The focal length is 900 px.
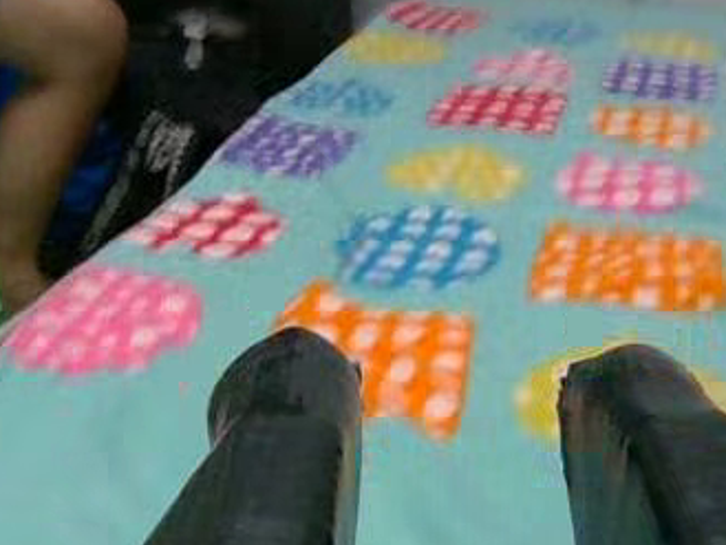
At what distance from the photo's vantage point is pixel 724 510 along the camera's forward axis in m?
0.064

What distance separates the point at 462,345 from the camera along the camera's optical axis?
0.539m

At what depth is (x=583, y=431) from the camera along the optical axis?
0.314 ft

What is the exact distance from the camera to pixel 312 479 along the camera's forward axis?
0.068 metres

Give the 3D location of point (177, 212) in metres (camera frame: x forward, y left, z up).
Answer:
(0.721, 0.146, 0.046)

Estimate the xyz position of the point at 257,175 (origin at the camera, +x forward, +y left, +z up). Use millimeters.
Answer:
(789, 91, 83)

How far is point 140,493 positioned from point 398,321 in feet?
0.678

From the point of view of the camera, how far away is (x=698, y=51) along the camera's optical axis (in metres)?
1.150

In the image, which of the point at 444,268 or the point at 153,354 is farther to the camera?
the point at 444,268

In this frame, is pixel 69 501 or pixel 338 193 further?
pixel 338 193

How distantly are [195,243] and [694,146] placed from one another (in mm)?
482

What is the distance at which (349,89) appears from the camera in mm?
999

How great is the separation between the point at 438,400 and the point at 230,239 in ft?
0.828

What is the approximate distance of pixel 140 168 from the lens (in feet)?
4.171

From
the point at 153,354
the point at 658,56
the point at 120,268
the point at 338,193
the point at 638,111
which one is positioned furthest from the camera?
the point at 658,56

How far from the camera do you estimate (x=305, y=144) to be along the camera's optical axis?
33.66 inches

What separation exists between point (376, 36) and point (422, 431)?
809 mm

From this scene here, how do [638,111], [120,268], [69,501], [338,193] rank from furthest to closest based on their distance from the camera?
[638,111], [338,193], [120,268], [69,501]

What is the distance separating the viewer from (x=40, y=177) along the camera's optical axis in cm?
116.1

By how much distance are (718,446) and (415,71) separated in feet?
3.327

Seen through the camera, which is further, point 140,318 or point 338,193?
point 338,193

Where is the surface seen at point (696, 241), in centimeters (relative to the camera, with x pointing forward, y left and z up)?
(66.8, -25.0, 2.3)

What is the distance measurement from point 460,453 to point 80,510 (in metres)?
0.182
